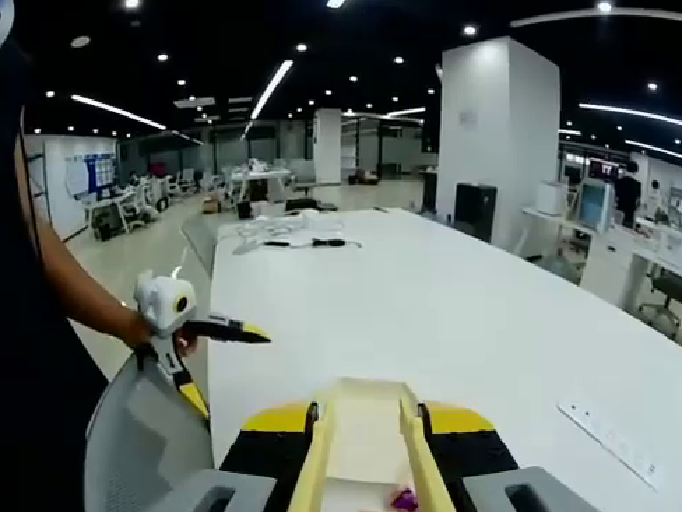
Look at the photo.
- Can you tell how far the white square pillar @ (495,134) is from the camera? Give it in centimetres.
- 244.8 centimetres
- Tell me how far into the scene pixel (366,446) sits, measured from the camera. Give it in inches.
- 14.7 inches
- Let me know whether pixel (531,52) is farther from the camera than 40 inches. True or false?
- True
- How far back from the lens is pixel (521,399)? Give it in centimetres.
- 42.4 centimetres
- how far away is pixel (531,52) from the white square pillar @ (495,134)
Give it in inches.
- 44.3 inches
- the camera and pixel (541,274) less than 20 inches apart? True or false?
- False
